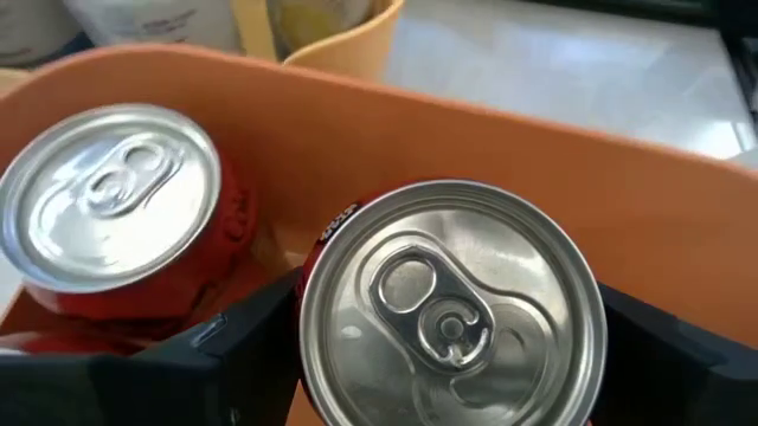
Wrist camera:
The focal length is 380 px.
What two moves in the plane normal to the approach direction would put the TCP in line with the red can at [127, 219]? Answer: left: 80 millimetres, up: 19 millimetres
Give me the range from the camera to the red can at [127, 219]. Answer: around 104 millimetres
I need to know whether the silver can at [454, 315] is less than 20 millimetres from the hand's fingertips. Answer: nope
